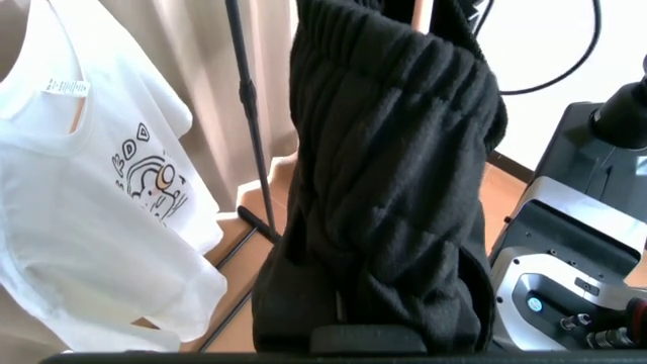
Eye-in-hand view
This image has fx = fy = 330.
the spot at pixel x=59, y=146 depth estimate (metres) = 0.35
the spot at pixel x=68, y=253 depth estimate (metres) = 0.35
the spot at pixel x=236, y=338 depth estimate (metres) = 1.16
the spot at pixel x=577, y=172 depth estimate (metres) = 0.51
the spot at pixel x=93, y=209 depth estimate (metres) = 0.40
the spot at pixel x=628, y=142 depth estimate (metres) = 0.51
